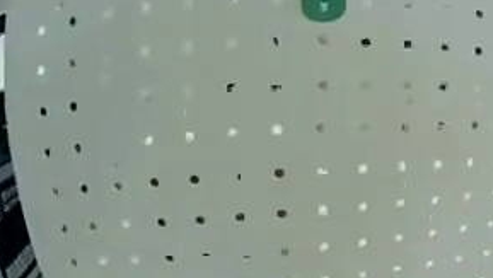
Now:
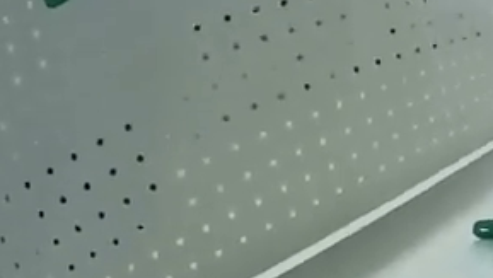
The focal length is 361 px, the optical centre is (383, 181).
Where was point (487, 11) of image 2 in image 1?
out of view
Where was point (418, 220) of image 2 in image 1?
out of view
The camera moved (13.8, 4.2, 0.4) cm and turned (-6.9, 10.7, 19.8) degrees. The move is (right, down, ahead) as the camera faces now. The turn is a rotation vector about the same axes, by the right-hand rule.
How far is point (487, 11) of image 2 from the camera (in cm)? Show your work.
Match in image 1: out of view, so can't triangulate
Estimated depth ≈ 40.5 cm
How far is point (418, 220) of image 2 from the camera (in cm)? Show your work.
Match in image 1: out of view, so can't triangulate
Estimated depth ≈ 35.5 cm
